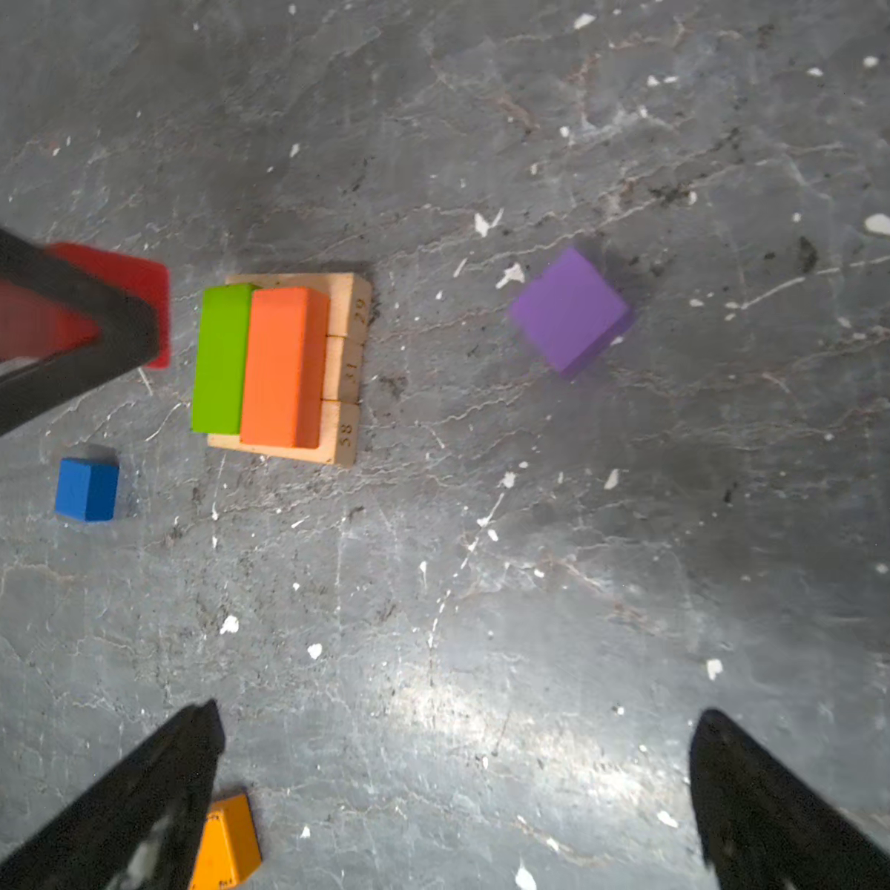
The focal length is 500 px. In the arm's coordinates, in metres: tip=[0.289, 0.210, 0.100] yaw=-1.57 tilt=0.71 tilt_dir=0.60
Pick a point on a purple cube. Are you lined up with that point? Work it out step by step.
Purple cube: pixel (570, 313)
Going straight down, the gripper lands at: (558, 624)
Offset right in the picture ~ 0.011 m
Offset up in the picture ~ 0.098 m
Picture right, in the arm's axes = (cos(yaw), sin(yaw)) = (cos(-1.57), sin(-1.57)) = (0.001, -1.000)
Picture up, in the arm's axes = (-sin(yaw), cos(yaw)) = (1.000, 0.001)
Move = offset right * picture right + offset up * picture up = 0.011 * (0.001, -1.000) + 0.098 * (1.000, 0.001) = (0.098, -0.011) m
New position = tip + move = (0.289, 0.210) + (0.098, -0.011) = (0.387, 0.199) m
Length of the move = sqrt(0.098**2 + (-0.011)**2) = 0.099 m
Lined up (within 0.02 m)? 0.099 >= 0.02, so no
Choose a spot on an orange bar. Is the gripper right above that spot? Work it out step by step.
Orange bar: pixel (225, 843)
Going straight down, the gripper lands at: (558, 624)
Offset right in the picture ~ -0.143 m
Offset up in the picture ~ -0.097 m
Picture right, in the arm's axes = (cos(yaw), sin(yaw)) = (cos(-1.57), sin(-1.57)) = (0.001, -1.000)
Picture up, in the arm's axes = (-sin(yaw), cos(yaw)) = (1.000, 0.001)
Move = offset right * picture right + offset up * picture up = -0.143 * (0.001, -1.000) + (-0.097) * (1.000, 0.001) = (-0.097, 0.143) m
New position = tip + move = (0.289, 0.210) + (-0.097, 0.143) = (0.192, 0.353) m
Length of the move = sqrt((-0.097)**2 + 0.143**2) = 0.173 m
Lined up (within 0.02 m)? 0.173 >= 0.02, so no
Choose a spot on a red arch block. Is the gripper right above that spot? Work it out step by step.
Red arch block: pixel (149, 279)
Going straight down, the gripper lands at: (558, 624)
Offset right in the picture ~ -0.099 m
Offset up in the picture ~ 0.102 m
Picture right, in the arm's axes = (cos(yaw), sin(yaw)) = (cos(-1.57), sin(-1.57)) = (0.001, -1.000)
Picture up, in the arm's axes = (-sin(yaw), cos(yaw)) = (1.000, 0.001)
Move = offset right * picture right + offset up * picture up = -0.099 * (0.001, -1.000) + 0.102 * (1.000, 0.001) = (0.102, 0.099) m
New position = tip + move = (0.289, 0.210) + (0.102, 0.099) = (0.391, 0.309) m
Length of the move = sqrt(0.102**2 + 0.099**2) = 0.142 m
Lined up (within 0.02 m)? 0.142 >= 0.02, so no
